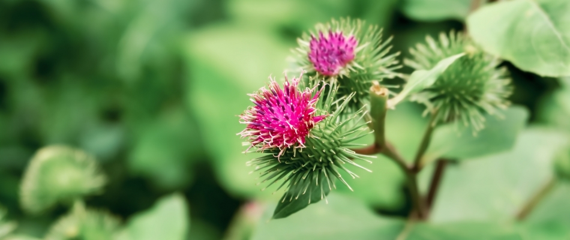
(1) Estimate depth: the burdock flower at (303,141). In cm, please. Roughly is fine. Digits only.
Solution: 22
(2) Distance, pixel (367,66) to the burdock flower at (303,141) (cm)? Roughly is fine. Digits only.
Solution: 4
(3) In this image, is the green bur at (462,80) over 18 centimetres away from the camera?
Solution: yep
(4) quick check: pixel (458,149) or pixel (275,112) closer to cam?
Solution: pixel (275,112)
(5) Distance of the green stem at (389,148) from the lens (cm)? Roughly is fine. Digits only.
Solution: 25
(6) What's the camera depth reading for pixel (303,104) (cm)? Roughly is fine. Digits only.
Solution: 22
